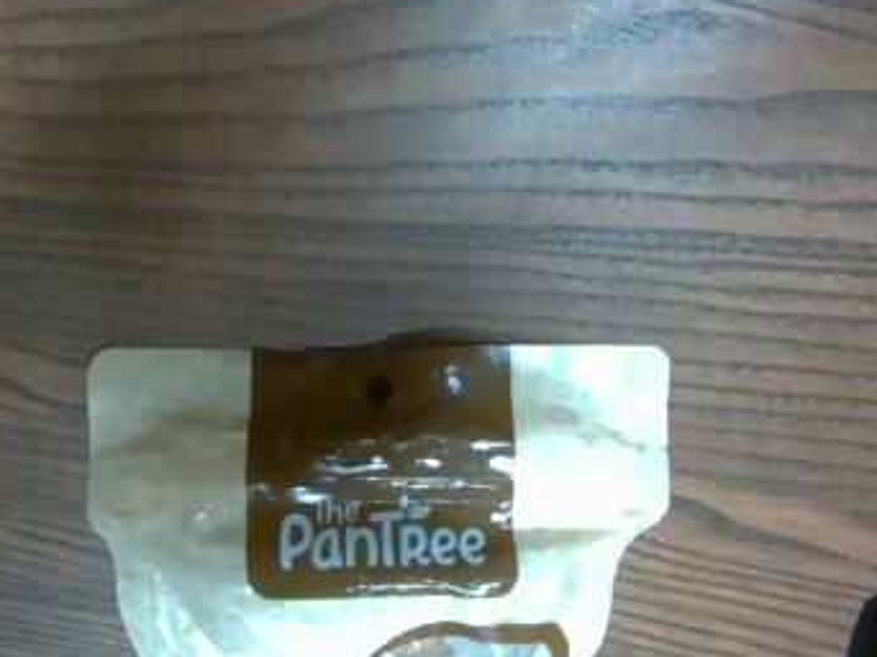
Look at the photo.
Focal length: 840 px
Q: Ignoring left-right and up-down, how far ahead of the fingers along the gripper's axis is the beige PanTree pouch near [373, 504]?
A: 10.3 centimeters
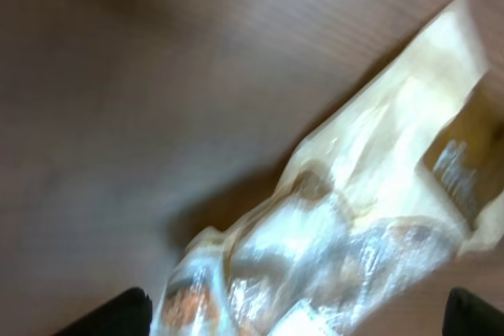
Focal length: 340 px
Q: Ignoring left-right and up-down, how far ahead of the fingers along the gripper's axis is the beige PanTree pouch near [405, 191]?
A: 8.6 centimeters
